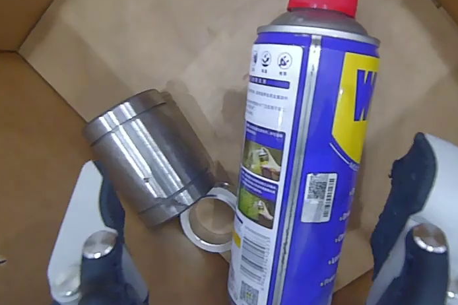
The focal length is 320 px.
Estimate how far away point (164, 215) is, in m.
0.182
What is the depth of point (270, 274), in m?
0.160
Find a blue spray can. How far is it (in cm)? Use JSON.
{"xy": [315, 61], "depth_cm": 13.1}
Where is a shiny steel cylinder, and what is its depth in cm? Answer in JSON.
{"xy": [154, 158], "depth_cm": 17.7}
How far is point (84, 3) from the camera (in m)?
0.201
